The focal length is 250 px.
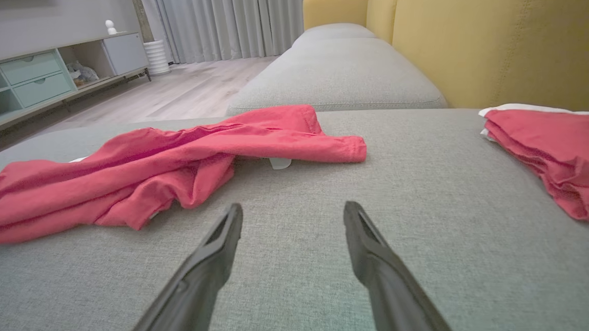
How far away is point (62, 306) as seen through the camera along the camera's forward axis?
0.521 ft

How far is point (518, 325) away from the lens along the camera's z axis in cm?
12.9

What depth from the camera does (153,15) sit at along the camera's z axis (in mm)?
3392

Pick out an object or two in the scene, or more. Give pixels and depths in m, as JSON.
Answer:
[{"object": "folded garment", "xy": [561, 150], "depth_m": 0.213}, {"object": "low cabinet", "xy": [37, 78], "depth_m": 1.712}, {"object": "yellow backrest", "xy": [500, 47], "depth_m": 0.500}]

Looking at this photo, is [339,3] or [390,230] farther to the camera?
[339,3]

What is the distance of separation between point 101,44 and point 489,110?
293.2 centimetres

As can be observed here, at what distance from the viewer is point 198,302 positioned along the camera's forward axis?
2.52 inches

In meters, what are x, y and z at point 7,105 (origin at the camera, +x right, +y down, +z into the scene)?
(-1.906, -0.410, 1.590)

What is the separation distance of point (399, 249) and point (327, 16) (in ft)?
9.167

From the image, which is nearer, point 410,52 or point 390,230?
point 390,230

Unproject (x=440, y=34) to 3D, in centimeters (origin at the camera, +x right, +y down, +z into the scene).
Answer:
(42.3, -38.0, 76.5)

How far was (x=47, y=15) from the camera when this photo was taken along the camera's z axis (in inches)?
81.38

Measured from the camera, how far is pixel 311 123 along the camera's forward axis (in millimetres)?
315

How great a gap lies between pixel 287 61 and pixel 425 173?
0.806 metres

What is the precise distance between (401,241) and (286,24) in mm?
3692

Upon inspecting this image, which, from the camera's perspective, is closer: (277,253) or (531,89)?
(277,253)

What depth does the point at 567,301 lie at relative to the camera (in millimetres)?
136

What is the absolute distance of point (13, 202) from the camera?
0.211m
